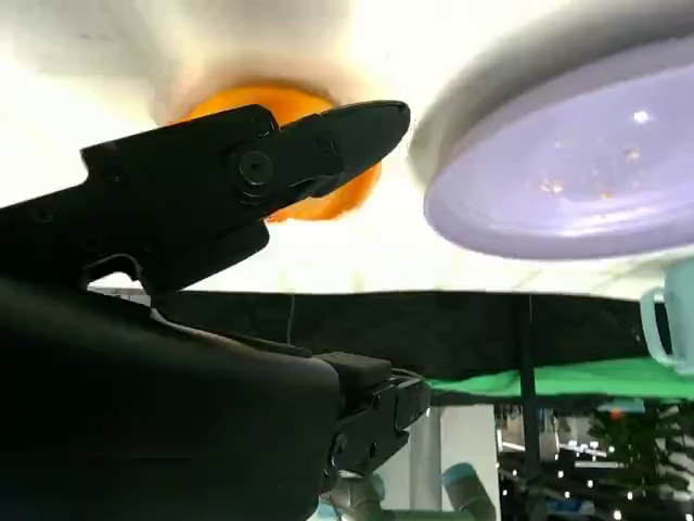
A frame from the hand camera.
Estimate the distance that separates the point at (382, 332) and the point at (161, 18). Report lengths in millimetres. about 697 mm
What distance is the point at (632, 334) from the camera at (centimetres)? about 78.8 cm
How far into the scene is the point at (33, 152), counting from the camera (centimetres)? about 23.8 cm
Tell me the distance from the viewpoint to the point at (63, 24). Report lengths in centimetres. about 15.5 cm
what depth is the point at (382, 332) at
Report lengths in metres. about 0.801 m
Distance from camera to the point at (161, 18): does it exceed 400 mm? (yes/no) no
